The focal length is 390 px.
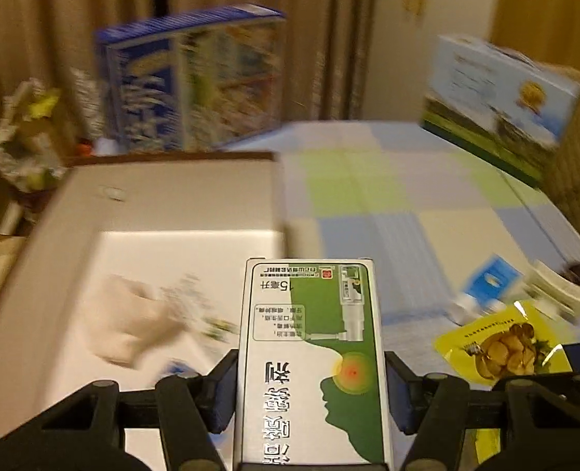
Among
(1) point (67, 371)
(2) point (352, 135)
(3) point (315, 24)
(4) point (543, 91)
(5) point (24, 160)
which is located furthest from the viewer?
(3) point (315, 24)

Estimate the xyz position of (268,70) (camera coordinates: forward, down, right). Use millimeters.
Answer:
(583, -265, -38)

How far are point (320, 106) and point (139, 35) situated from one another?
3.879 feet

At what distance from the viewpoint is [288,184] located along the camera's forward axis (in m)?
0.562

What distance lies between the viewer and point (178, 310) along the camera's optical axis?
0.353m

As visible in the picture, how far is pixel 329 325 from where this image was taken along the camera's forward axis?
0.130 m

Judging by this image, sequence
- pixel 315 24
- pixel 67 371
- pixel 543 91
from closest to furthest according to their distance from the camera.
pixel 67 371
pixel 543 91
pixel 315 24

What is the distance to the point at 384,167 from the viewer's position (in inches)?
23.99

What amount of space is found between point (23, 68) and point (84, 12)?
356mm

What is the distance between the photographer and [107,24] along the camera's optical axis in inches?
47.98

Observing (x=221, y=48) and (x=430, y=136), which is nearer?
(x=221, y=48)

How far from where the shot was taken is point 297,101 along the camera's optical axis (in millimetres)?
1550

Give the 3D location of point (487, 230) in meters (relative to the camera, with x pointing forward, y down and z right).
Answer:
(0.508, -0.011, 0.284)

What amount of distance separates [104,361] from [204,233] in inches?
7.90

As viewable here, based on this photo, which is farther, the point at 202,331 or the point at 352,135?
the point at 352,135

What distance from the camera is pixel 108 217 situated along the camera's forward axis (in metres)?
0.452

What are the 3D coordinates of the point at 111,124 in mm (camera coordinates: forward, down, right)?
(511, -166, -263)

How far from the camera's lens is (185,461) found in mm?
59

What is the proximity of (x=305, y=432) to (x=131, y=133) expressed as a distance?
0.511 meters

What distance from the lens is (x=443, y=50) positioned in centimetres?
61.0

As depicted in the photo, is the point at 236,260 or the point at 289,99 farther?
the point at 289,99

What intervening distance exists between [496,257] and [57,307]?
0.531 m

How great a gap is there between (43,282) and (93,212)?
0.453 ft
